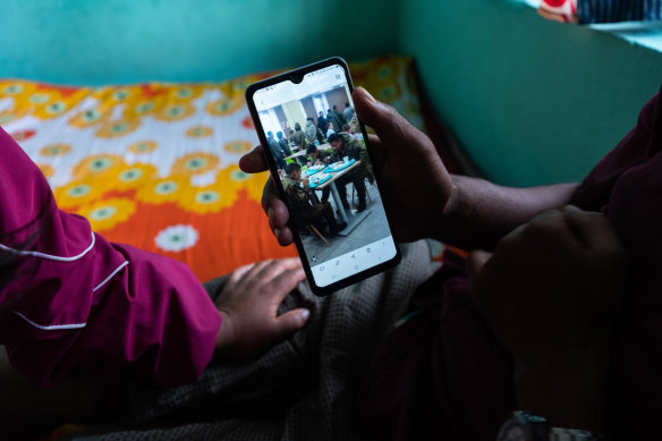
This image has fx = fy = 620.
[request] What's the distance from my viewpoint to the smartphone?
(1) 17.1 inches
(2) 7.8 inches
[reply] 1
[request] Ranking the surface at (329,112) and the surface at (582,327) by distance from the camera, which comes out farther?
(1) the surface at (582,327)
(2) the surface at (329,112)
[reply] 2
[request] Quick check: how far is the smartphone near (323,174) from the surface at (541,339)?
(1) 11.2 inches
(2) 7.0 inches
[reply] 2
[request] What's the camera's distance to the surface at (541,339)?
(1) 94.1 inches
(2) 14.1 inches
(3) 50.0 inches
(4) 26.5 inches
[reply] 2
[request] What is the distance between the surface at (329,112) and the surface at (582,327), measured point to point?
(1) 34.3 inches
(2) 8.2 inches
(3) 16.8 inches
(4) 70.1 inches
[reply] 2
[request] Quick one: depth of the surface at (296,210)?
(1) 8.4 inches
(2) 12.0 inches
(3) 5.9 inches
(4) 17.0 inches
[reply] 4
